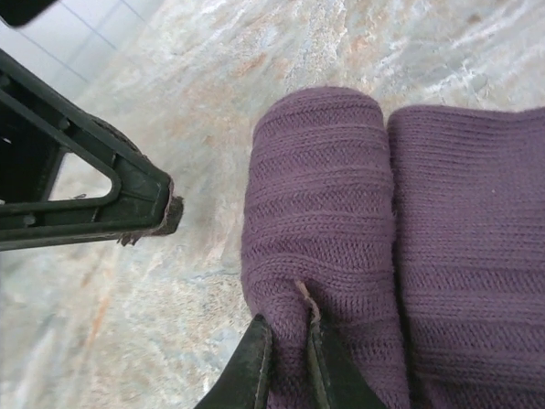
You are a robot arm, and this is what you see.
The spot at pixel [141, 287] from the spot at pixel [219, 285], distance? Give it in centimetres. 6.1 centimetres
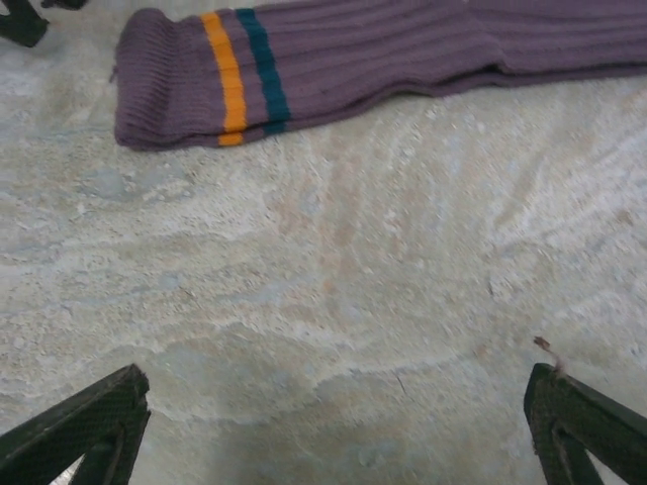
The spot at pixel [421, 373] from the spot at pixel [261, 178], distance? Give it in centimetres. 10.2 centimetres
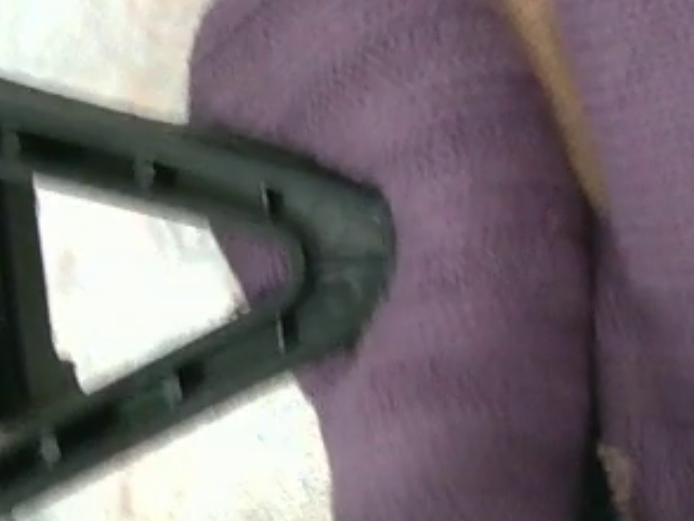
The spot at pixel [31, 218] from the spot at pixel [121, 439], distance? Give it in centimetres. 4.3 centimetres
